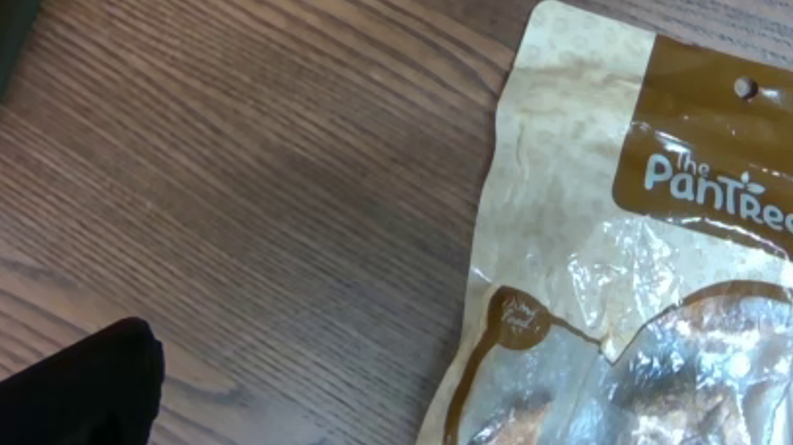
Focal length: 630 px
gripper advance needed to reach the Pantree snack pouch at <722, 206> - 9.7 cm
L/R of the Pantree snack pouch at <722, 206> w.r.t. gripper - Right
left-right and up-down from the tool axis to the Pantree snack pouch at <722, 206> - 7.5 cm right, 3.5 cm down
